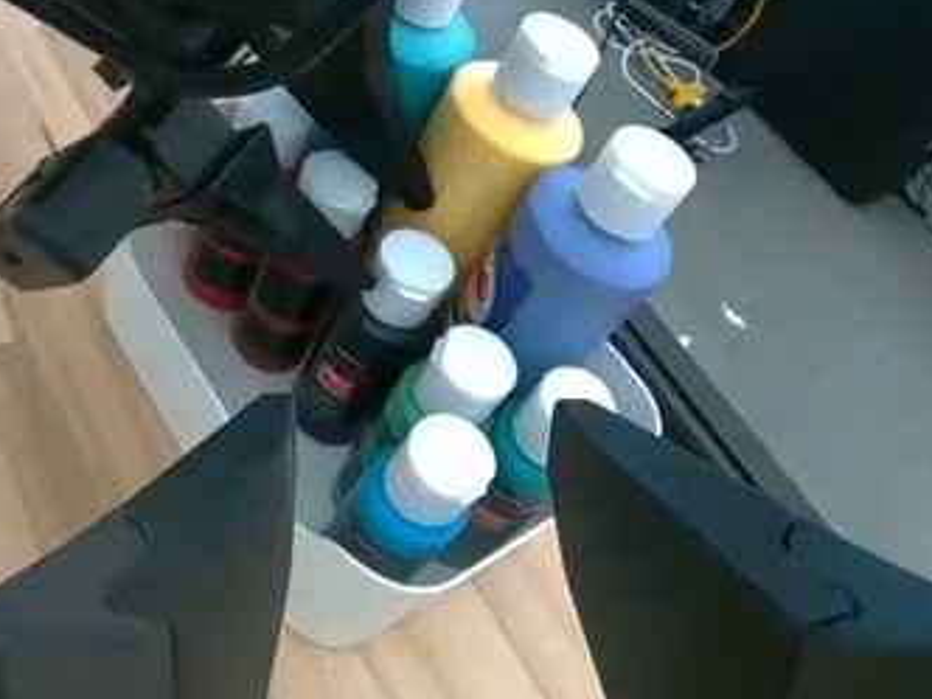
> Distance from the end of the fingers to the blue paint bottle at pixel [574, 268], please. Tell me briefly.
Straight-line range from the fingertips to the blue paint bottle at pixel [574, 268]: 17.3 cm.
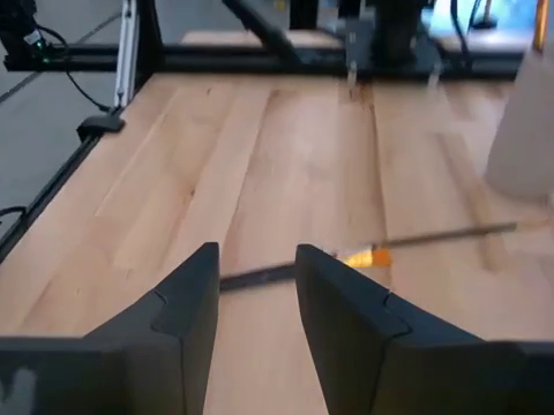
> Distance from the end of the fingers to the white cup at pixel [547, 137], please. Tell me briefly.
Straight-line range from the fingertips to the white cup at pixel [547, 137]: 31.8 cm.
